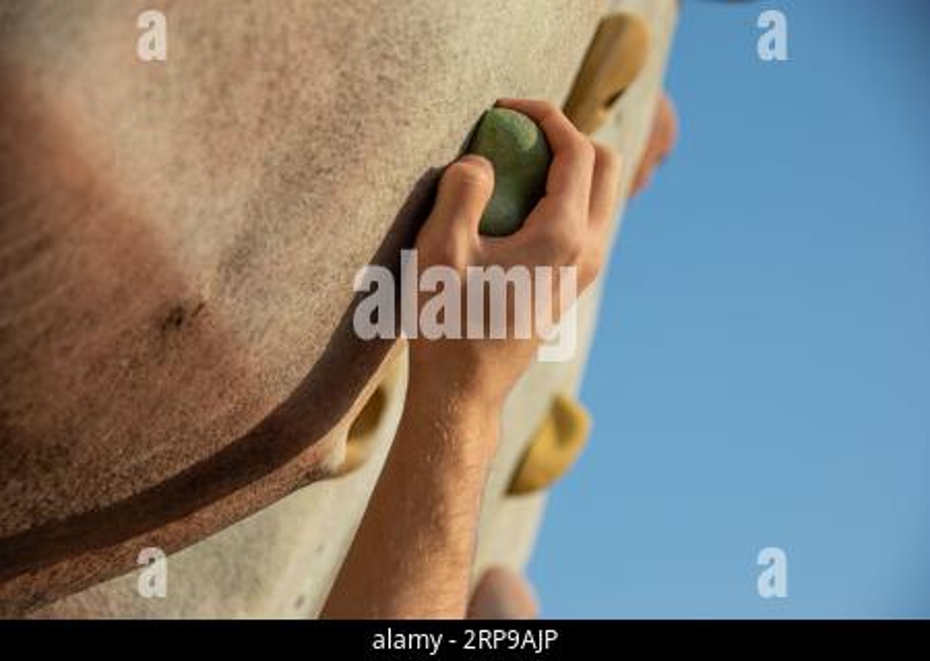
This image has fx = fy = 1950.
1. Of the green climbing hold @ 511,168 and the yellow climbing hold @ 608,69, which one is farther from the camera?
My answer is the yellow climbing hold.
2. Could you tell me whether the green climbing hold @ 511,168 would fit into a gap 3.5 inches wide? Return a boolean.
true
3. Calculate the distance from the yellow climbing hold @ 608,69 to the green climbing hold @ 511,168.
roughly 24.3 centimetres
